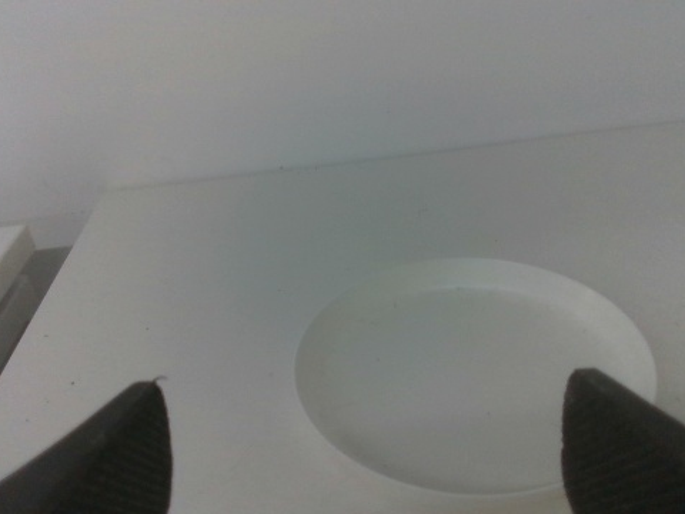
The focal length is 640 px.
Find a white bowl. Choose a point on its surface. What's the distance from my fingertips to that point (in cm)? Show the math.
Where the fingertips would meet: pixel (372, 415), depth ~ 11.9 cm
White bowl: pixel (474, 374), depth ~ 34.6 cm
Forward = object depth - fingertip depth = 34.6 - 11.9 = 22.7 cm
Right of the fingertips ~ 6.2 cm
Down from the fingertips ~ 3.3 cm
Straight-line distance = sqrt(forward**2 + right**2 + down**2) = sqrt(22.7**2 + 6.2**2 + 3.3**2) = 23.8 cm
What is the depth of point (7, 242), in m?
0.537
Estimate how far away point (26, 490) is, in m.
0.080
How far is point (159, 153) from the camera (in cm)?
60.1
